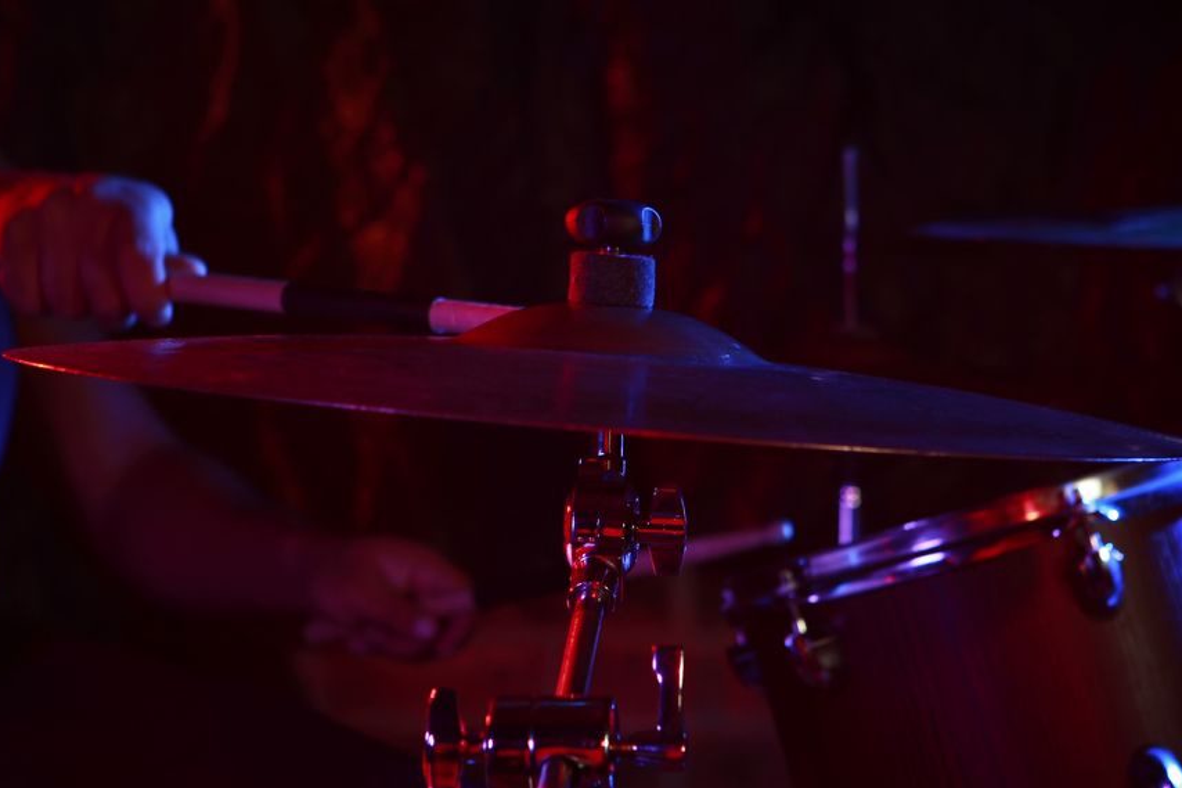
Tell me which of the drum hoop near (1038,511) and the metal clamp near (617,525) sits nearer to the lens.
Of the drum hoop near (1038,511) and the metal clamp near (617,525), the one in front from the camera's view is the metal clamp.
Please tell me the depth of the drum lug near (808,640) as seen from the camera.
Measured from the camera, the drum lug near (808,640) is 77.2 cm away.
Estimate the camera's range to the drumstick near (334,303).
The z-distance from the camera to the drumstick near (334,303) is 66.7 cm.
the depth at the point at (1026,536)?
The distance between the lens and the point at (1026,536) is 72.8 cm.
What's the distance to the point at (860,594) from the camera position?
Along the camera's viewing axis, the point at (860,594) is 76.3 cm out.
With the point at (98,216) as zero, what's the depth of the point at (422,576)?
From the viewpoint, the point at (422,576) is farther than the point at (98,216) by approximately 22.6 cm.
